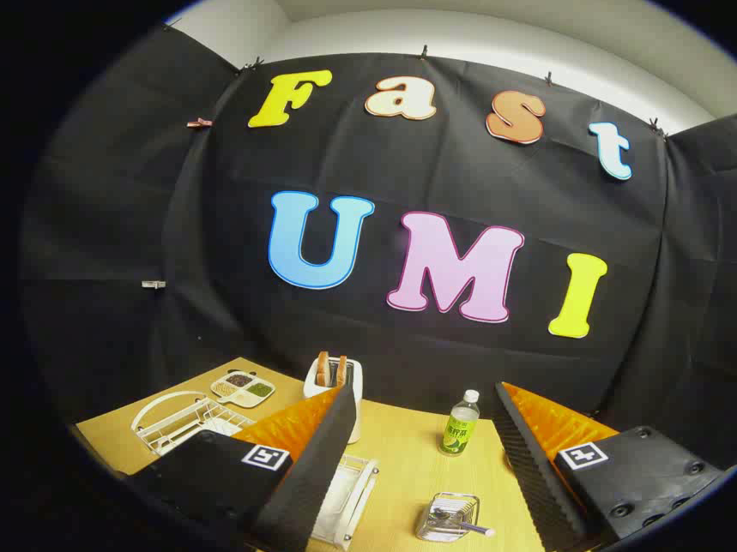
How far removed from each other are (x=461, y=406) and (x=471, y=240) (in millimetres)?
483

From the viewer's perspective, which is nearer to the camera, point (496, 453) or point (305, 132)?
point (496, 453)

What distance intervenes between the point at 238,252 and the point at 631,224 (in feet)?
4.263

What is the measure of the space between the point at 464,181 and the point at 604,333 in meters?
0.713

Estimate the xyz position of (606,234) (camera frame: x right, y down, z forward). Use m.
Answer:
(0.720, -0.155, 0.631)

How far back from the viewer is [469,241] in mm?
712

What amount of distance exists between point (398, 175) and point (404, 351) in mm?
570

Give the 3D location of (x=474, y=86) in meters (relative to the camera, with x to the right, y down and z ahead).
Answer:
(0.301, -0.732, 0.678)

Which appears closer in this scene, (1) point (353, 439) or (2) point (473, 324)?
(1) point (353, 439)

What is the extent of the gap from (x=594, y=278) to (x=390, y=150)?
2.489ft

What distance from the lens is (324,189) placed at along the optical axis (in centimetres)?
77.8

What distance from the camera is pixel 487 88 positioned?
2.202 ft

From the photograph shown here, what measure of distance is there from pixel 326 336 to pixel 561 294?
0.706 meters

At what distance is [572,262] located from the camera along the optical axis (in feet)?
2.168

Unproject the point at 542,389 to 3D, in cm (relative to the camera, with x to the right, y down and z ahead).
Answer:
(52.2, 41.8, 68.6)

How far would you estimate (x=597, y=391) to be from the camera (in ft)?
2.129

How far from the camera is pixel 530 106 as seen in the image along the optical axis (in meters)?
0.652

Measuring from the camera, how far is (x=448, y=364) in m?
0.741

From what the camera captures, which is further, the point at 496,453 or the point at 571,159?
the point at 571,159

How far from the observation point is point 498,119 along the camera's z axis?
679mm

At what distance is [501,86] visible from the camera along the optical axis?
26.07 inches
